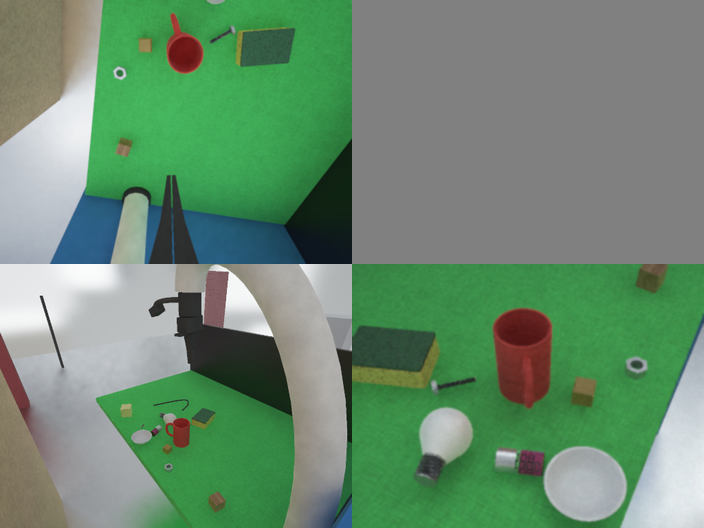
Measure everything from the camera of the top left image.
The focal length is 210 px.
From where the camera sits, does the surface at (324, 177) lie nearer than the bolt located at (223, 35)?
no
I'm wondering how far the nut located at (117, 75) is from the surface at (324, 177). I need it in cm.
68.6cm
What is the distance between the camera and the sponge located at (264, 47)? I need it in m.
0.424m
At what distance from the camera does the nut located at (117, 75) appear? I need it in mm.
462mm
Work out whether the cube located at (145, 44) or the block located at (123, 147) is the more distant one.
the block
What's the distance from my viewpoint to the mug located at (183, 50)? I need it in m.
0.450m
